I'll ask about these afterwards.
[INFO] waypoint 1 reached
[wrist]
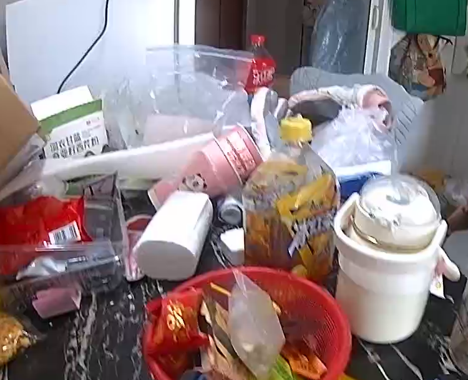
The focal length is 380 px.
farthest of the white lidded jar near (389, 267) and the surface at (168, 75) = surface at (168, 75)
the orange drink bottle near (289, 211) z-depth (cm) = 36.2
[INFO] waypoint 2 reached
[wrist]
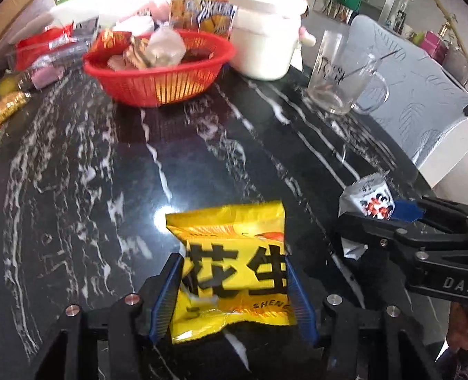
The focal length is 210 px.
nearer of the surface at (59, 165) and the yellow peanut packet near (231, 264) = yellow peanut packet near (231, 264)
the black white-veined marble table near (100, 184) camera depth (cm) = 14.7
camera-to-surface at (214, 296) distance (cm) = 8.8
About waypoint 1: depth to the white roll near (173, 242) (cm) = 45.0
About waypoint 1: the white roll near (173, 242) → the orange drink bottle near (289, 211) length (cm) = 15.7
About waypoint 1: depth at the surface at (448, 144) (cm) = 209.8
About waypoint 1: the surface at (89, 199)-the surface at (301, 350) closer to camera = surface at (301, 350)
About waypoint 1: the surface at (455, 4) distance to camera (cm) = 163.3
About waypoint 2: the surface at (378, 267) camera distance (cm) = 14.2
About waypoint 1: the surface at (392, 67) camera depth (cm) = 190.4
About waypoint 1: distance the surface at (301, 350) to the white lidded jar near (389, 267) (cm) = 11.5
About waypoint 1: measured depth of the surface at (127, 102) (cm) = 68.3
